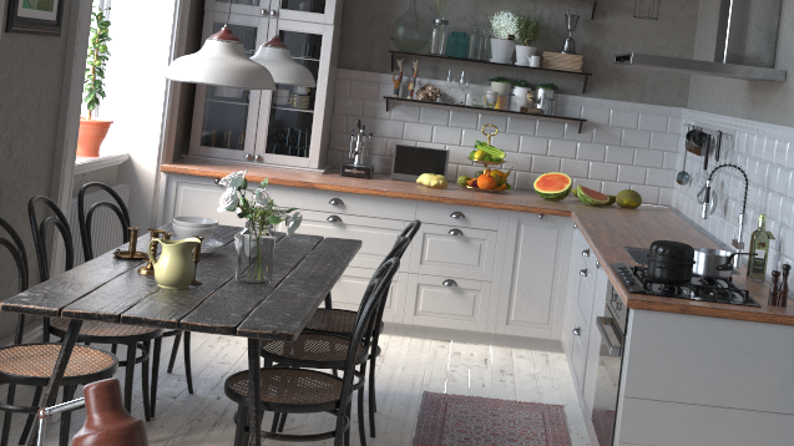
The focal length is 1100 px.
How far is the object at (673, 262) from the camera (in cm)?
420.1
